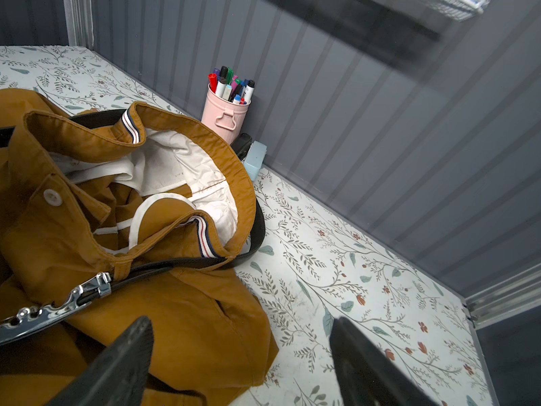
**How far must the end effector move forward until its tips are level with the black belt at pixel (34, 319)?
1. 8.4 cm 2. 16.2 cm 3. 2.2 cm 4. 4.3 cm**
4

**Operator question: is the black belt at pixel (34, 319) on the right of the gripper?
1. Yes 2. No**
2

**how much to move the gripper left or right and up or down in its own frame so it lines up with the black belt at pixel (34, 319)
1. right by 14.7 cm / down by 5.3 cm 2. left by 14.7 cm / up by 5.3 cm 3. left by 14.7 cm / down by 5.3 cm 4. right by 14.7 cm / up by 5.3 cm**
3

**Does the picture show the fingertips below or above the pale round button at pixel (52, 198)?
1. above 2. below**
2

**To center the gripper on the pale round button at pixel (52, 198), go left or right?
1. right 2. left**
2

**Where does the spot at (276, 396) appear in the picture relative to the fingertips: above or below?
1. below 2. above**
1

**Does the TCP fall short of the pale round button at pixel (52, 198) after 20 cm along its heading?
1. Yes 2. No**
2

